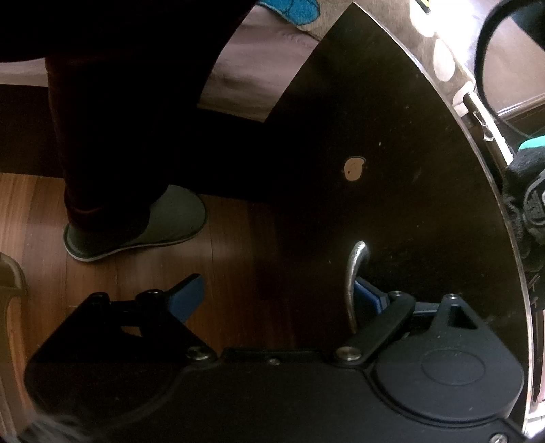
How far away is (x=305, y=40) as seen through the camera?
0.22 m

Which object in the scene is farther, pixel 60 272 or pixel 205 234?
pixel 205 234

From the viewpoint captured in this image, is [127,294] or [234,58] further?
[127,294]

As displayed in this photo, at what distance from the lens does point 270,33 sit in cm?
20.9

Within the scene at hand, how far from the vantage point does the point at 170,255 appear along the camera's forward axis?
1.311 feet

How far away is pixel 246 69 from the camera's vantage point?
0.24m

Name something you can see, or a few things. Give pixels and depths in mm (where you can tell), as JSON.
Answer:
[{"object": "metal drawer handle", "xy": [354, 275]}, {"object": "grey slipper", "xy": [177, 215], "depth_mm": 387}, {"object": "wood floor", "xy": [136, 273], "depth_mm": 357}]

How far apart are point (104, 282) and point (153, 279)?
3.31 inches

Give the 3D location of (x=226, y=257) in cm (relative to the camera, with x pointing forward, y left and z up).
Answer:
(45.5, 8.9, -6.2)

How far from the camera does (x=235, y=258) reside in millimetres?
464

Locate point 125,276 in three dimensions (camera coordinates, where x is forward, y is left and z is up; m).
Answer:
(0.345, 0.236, -0.083)

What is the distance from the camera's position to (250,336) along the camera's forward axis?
1.397 ft

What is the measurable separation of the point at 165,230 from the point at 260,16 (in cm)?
32.5

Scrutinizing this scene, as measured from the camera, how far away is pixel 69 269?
298mm

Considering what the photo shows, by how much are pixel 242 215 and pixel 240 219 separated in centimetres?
1.0

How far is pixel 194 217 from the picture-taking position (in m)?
0.41

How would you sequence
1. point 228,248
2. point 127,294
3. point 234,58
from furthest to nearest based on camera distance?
1. point 228,248
2. point 127,294
3. point 234,58
